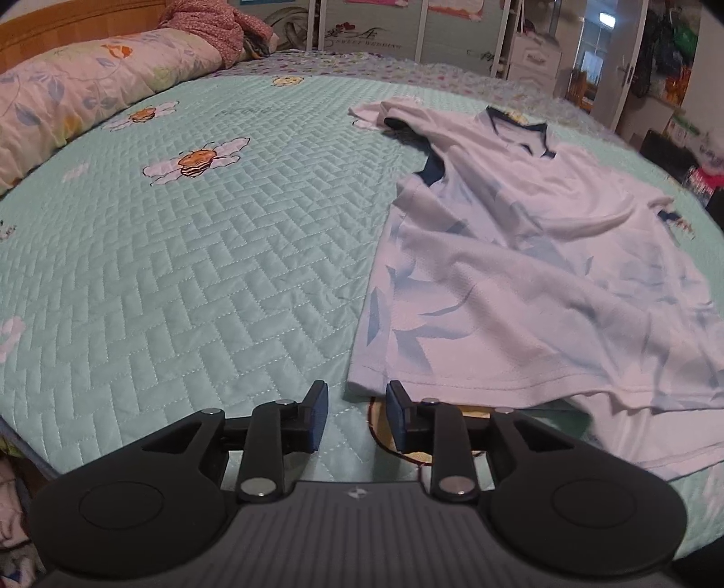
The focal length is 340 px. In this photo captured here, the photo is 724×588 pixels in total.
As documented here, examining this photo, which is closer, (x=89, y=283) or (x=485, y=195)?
(x=89, y=283)

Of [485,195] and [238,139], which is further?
[238,139]

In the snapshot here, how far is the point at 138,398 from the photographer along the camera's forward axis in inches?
6.31

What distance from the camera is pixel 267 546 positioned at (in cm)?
4.5

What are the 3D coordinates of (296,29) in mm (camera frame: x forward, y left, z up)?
(1761, 428, 1977)

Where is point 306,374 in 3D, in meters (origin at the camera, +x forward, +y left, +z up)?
(0.183, 0.028, -0.036)

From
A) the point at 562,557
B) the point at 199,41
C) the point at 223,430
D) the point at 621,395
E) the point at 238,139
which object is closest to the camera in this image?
the point at 562,557

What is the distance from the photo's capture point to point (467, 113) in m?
0.617

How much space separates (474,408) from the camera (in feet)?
0.563

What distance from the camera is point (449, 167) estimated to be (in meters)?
0.353

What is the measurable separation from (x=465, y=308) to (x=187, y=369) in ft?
0.586

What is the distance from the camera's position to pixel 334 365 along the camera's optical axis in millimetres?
188

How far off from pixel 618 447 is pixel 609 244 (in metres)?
0.241

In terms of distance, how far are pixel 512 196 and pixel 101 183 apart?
49.0cm

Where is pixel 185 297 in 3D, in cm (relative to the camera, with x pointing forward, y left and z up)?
(21.4, 11.9, 0.7)

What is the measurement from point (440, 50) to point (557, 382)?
8.069ft

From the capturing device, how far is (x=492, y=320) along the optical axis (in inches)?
8.05

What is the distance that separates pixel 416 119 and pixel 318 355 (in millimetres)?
384

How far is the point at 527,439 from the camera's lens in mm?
79

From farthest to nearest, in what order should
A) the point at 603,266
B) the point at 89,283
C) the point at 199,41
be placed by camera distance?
1. the point at 199,41
2. the point at 603,266
3. the point at 89,283

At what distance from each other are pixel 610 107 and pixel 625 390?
3.014m

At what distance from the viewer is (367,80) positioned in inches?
29.69

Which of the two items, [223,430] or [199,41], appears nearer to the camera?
[223,430]
